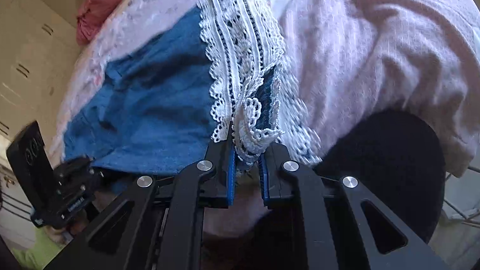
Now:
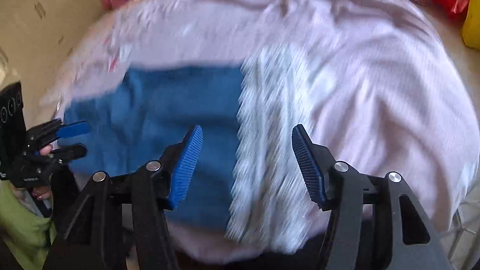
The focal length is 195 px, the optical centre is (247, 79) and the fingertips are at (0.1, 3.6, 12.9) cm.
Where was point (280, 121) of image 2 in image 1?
[243, 24]
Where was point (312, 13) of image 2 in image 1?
out of view
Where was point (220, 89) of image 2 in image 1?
[185, 36]
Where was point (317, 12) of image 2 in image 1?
out of view
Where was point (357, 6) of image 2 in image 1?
out of view
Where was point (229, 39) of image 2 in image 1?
[189, 2]
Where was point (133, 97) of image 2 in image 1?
[114, 88]
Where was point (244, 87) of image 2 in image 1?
[203, 19]
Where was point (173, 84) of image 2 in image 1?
[144, 56]
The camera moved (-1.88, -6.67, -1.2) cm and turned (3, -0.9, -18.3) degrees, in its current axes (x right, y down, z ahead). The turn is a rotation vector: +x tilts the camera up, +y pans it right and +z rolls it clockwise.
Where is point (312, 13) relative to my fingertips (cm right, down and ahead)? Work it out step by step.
In image 1: out of view, so can't triangulate
Depth ≈ 27.7 cm
Right of the camera ≈ 10.2 cm
Down from the camera ≈ -10.3 cm
From the fingertips = (right, down, depth) − fingertips = (10.2, -10.3, 27.7) − (0.1, 3.6, 12.9) = (10.1, -13.9, 14.8) cm
Between the fingers? no
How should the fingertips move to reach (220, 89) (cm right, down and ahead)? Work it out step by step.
In image 1: (185, 36)
Lens distortion: small
Without the rotation = (185, 36) rotated by (-3, 0.9, 18.3) degrees = (204, 30)
Shift in y = 30 − 89 = -59 px
Pixels from centre = 30 − 79 = -49 px
Depth = (focal length × move down − pixels from centre × move ahead) ÷ shift = (195 × (-6.67) − (-49) × (-1.2)) ÷ (-59) = (-1300.65 − 58.8) ÷ (-59) = -1359.45 ÷ (-59) = 23.0 cm
Right of the camera = (x − centre x) × depth ÷ focal length = (220 − 247) × 23.0 ÷ 195 = -3.2 cm
Down from the camera = (y − centre y) × depth ÷ focal length = (89 − 79) × 23.0 ÷ 195 = 1.2 cm
From the fingertips = (right, down, depth) − fingertips = (-3.2, 1.2, 23.0) − (0.1, 3.6, 12.9) = (-3.3, -2.4, 10.1) cm
Between the fingers? no
